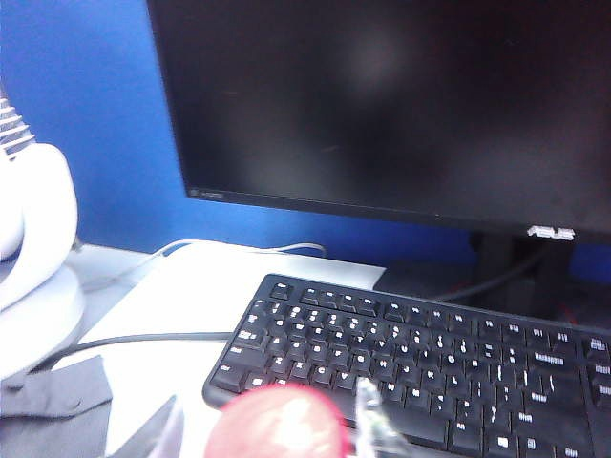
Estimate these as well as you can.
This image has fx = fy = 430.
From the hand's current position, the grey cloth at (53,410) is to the left.
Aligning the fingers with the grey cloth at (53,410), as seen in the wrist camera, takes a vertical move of 22.0 centimetres down.
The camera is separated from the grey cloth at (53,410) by 34.2 centimetres.
